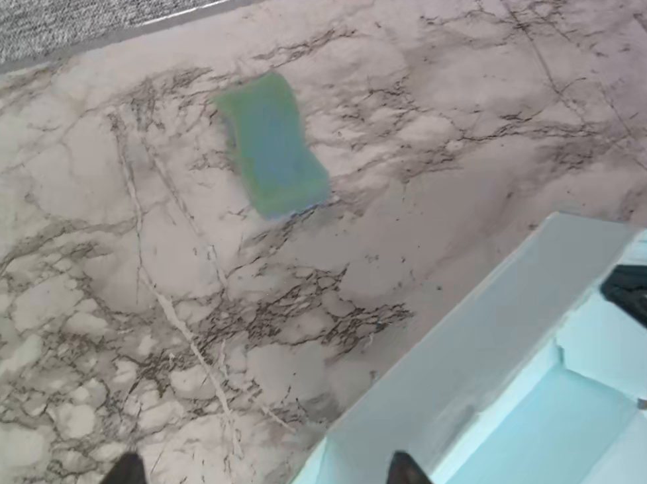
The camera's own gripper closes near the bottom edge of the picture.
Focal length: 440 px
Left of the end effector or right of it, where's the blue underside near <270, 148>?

right

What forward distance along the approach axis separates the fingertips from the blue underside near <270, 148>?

around 27.8 centimeters

